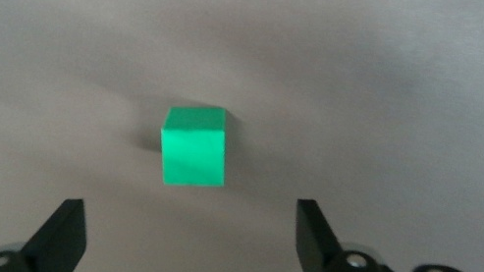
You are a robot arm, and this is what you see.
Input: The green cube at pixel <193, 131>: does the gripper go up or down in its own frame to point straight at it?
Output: up
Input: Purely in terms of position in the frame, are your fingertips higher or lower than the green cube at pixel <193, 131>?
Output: lower
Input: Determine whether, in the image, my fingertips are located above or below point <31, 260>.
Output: above
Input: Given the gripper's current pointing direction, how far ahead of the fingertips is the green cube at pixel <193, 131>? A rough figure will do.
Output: approx. 4 centimeters
